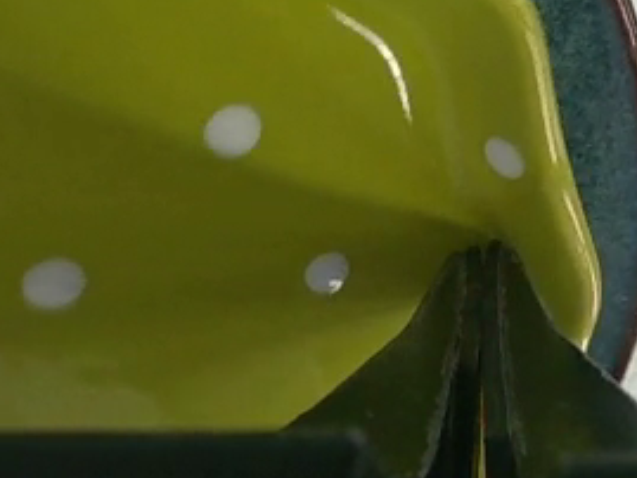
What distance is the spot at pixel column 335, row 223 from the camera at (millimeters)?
136 mm

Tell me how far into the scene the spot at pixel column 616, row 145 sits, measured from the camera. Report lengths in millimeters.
136 mm

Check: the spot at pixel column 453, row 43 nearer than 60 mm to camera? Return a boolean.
false

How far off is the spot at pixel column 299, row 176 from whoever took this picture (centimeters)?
13.2 cm

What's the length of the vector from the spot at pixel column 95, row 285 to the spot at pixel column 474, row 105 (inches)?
2.3 in

